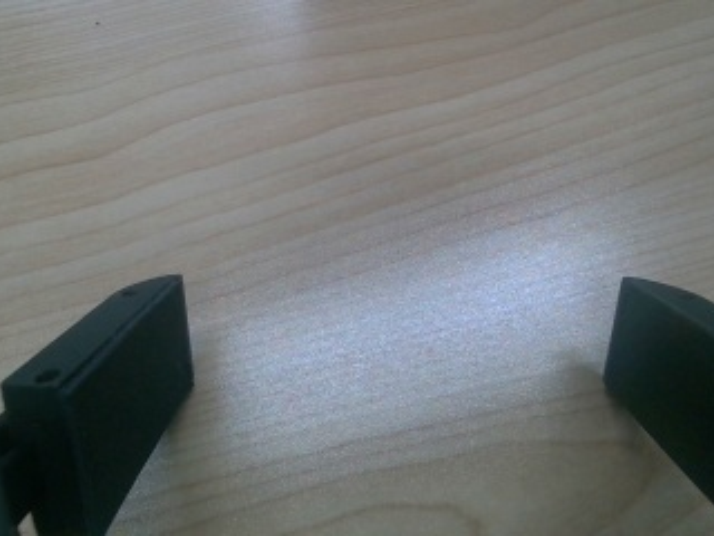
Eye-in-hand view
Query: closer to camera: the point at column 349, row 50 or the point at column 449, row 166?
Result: point at column 449, row 166
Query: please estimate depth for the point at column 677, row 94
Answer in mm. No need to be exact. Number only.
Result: 140
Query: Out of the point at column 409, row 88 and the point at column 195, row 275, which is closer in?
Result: point at column 195, row 275
